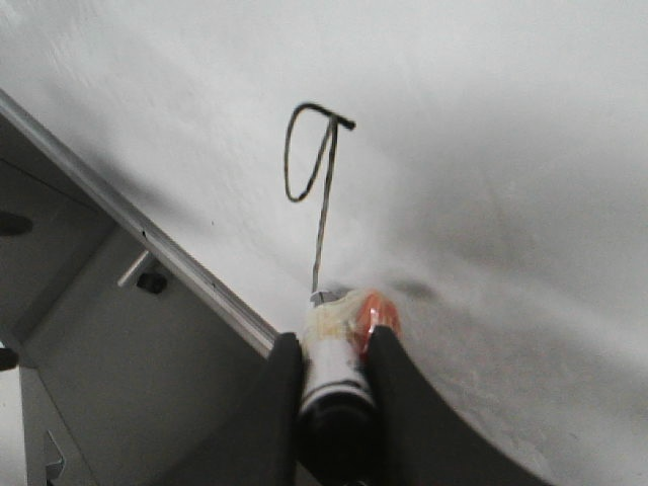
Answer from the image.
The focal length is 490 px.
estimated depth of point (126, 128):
275 mm
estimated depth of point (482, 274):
167 mm
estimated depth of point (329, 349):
103 mm
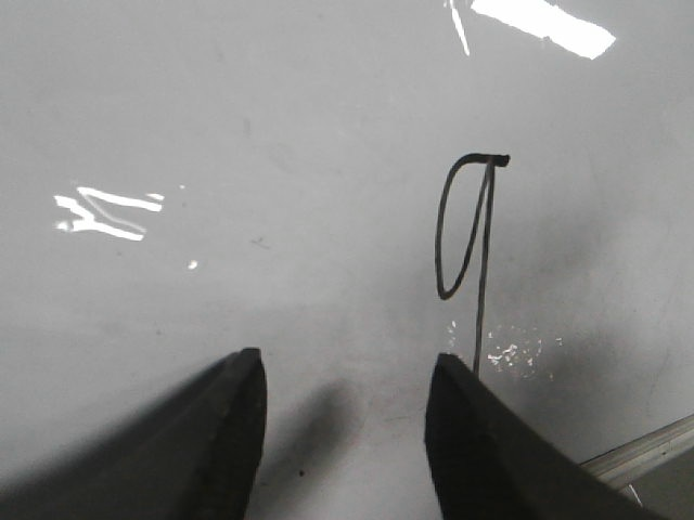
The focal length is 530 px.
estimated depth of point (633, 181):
227 mm
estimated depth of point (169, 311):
115 mm
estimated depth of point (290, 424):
140 mm
